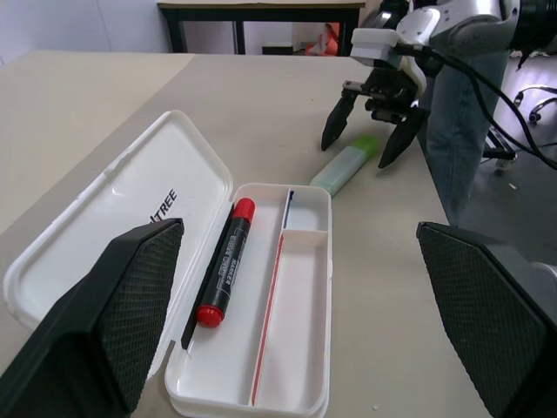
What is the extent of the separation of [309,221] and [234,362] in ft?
0.437

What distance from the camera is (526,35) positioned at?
0.328m

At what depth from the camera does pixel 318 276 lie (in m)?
0.249

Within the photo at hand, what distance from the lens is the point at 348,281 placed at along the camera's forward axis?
246 millimetres

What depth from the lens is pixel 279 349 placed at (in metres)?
0.207

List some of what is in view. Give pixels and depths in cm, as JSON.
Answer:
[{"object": "green marker", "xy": [345, 165], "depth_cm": 35.4}, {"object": "red marker", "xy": [223, 260], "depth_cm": 25.3}, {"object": "open case", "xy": [287, 348], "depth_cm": 20.7}]

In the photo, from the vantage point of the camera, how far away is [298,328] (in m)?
0.217

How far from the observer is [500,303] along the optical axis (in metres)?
0.066

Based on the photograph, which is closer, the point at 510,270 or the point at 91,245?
the point at 510,270

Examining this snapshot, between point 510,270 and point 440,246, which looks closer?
point 510,270

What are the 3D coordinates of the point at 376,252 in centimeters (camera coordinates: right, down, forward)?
(7.5, 3.2, 26.6)

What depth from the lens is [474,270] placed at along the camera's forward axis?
7.5cm

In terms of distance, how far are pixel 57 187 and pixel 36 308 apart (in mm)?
255

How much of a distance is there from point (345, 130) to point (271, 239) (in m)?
0.219

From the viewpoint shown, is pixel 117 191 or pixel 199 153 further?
pixel 199 153

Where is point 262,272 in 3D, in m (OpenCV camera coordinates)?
(-0.012, 0.045, 0.256)

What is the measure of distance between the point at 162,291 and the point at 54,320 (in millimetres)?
30

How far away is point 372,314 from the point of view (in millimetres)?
223
